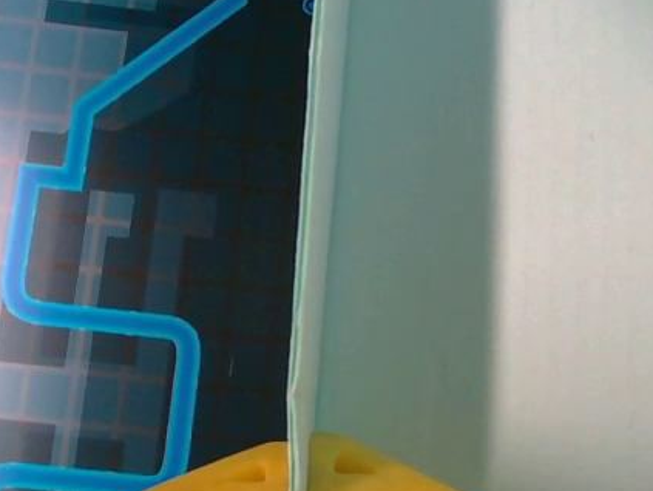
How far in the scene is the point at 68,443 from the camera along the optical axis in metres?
0.420

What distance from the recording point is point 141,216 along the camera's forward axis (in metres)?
0.448

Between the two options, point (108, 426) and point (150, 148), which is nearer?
point (108, 426)

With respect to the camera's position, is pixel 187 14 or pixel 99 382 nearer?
pixel 99 382

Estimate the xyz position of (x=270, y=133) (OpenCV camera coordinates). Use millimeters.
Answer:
(-44, -87, 467)

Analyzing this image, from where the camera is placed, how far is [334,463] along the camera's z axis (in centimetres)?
8.1

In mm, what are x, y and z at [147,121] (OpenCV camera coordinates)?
(-139, -96, 458)

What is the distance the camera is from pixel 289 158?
0.466 meters

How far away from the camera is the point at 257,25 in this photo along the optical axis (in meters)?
0.478

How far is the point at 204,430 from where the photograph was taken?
0.431 meters

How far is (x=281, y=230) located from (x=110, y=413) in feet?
0.602

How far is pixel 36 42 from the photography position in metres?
0.457

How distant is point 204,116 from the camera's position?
0.464 meters

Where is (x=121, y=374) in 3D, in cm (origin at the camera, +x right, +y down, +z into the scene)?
(-15.1, 9.5, 43.0)

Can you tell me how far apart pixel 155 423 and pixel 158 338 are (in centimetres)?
6.1

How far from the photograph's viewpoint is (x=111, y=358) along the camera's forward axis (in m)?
0.431

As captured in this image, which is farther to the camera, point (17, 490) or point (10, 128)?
point (10, 128)

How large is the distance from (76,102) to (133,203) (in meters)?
0.092

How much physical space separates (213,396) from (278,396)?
0.048m

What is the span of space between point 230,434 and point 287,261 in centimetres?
13.3

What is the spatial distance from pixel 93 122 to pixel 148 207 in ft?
0.262
